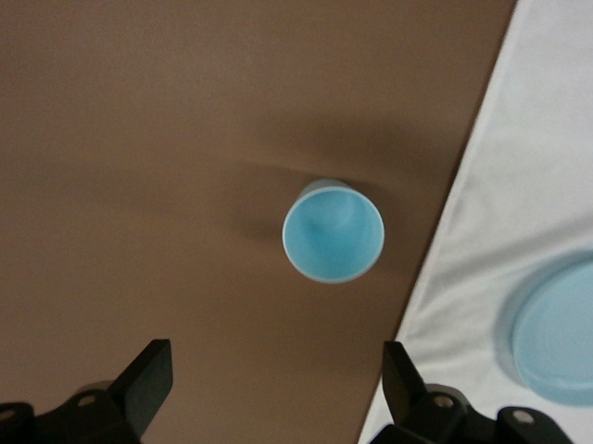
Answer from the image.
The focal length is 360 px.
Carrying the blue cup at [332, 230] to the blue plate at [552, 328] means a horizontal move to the right in the frame.
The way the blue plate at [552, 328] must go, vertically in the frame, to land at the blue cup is up.
